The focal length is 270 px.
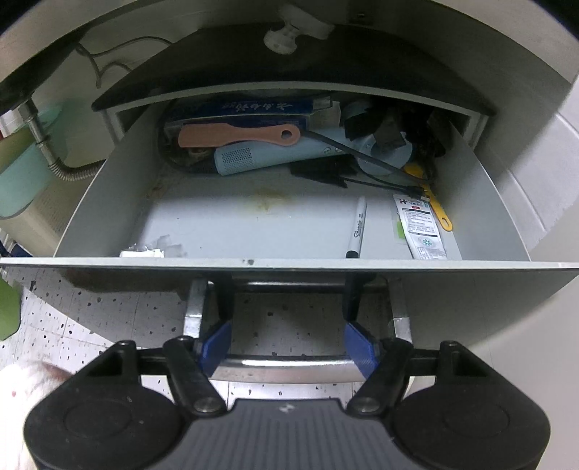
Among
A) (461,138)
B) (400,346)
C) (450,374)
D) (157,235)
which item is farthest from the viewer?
(157,235)

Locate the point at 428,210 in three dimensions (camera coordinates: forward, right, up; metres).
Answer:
(0.293, 0.168, 0.064)

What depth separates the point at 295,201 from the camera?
307mm

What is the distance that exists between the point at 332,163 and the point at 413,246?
0.14 metres

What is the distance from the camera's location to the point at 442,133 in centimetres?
25.1

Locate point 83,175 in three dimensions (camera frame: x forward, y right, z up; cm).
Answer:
(48.1, -50.1, 21.1)

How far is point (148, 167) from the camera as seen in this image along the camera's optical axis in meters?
0.31

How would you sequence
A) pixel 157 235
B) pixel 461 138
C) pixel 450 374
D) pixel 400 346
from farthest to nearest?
pixel 157 235 > pixel 461 138 > pixel 400 346 > pixel 450 374

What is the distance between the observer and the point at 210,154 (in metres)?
0.31

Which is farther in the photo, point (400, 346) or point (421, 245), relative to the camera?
point (421, 245)

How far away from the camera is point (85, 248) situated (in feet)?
0.67

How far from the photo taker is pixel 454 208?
273mm

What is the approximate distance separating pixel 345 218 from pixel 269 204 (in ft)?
0.29

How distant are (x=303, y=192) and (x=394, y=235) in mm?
118

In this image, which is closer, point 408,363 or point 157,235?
point 408,363

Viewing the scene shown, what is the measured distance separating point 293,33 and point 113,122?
0.22 m

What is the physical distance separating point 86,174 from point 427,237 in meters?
0.70

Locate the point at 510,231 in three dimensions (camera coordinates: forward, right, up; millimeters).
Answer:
(178, 195, 27)

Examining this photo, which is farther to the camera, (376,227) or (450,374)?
(376,227)

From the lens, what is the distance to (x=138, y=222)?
295 mm

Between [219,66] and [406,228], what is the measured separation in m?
0.26

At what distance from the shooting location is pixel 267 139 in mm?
276

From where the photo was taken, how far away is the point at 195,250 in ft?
0.91
